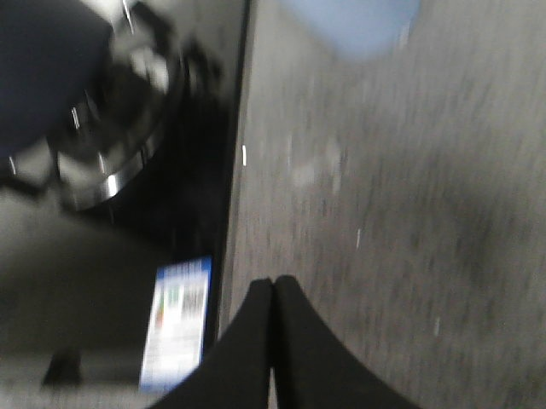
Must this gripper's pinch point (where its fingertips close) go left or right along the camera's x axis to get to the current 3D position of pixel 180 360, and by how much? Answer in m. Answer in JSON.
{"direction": "left", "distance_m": 0.051}

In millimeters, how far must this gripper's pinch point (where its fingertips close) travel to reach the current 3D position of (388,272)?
74

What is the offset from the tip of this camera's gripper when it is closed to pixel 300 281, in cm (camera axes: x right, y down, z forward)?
(1.1, 0.9, 8.3)

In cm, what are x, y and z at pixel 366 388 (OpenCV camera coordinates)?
(1.4, 3.0, 6.5)

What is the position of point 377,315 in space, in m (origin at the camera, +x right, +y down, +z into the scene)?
(0.041, 0.049, 0.170)

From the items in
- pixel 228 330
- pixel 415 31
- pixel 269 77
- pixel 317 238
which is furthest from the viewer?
pixel 269 77

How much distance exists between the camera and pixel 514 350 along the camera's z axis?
0.14 meters

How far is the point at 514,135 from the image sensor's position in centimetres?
17.0

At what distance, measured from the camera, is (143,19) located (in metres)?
0.37

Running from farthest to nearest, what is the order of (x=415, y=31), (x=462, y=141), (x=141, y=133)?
(x=141, y=133) > (x=415, y=31) > (x=462, y=141)

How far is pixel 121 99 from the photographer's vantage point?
13.23 inches

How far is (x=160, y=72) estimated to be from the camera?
1.239 feet

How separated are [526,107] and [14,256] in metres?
0.43

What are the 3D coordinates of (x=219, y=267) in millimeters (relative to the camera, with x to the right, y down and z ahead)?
(-32, 40, 236)

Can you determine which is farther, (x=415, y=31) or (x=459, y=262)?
(x=415, y=31)

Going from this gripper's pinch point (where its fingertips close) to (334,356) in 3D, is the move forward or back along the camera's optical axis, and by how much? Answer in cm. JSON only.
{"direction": "back", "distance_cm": 4.1}

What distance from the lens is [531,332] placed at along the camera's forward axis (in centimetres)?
13.7

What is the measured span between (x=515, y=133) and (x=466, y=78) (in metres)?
0.04

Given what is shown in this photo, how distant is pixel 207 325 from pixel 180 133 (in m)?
0.16

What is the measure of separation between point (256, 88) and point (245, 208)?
0.10m

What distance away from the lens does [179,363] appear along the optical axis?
0.729 feet

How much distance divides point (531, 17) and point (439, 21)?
0.146 feet

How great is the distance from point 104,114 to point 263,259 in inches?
7.40

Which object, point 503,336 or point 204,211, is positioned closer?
point 503,336

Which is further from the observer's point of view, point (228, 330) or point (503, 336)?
point (503, 336)

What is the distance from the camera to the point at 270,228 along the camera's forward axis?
227mm

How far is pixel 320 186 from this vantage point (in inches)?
8.60
